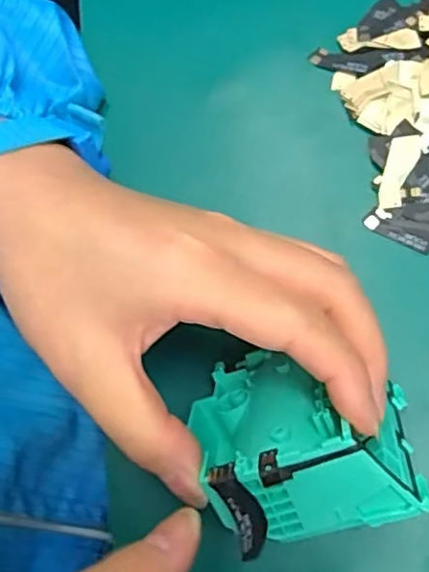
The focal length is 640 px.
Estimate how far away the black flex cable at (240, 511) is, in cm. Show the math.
Endpoints: (216, 466), (257, 557)
Physical size ≈ 3.2 cm
Size in pixels = √((257 − 216)² + (557 − 466)²) = 100 px
Distance from the camera = focal length × physical size ÷ size in pixels = 640 × 3.2 ÷ 100 = 20.5 cm
